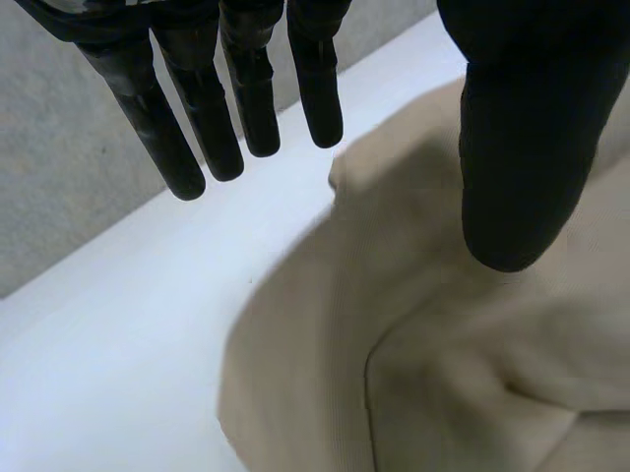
In this image, the depth of the surface at column 116, row 415 is roughly 281 mm.
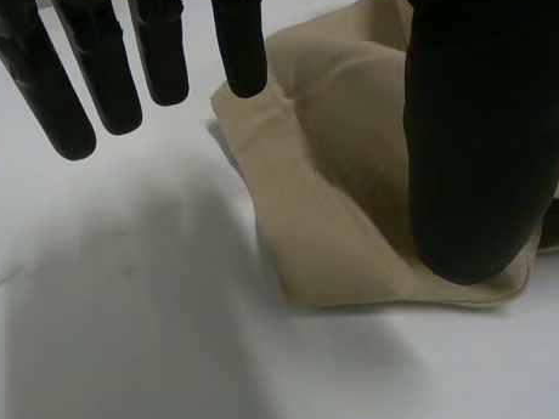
In this image, the depth of the surface at column 191, row 129 is roughly 266 mm.
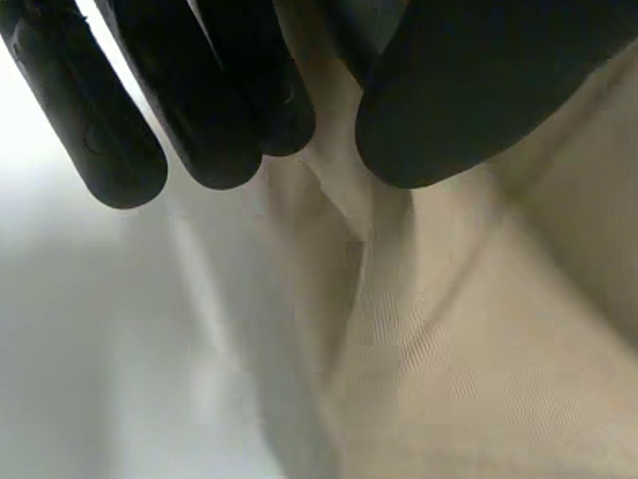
In this image, the depth of the surface at column 72, row 320 is roughly 340 mm.
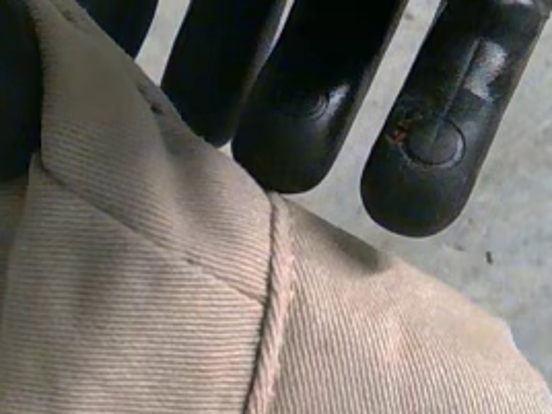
In this image, the depth of the surface at column 520, row 217 is roughly 666 mm.
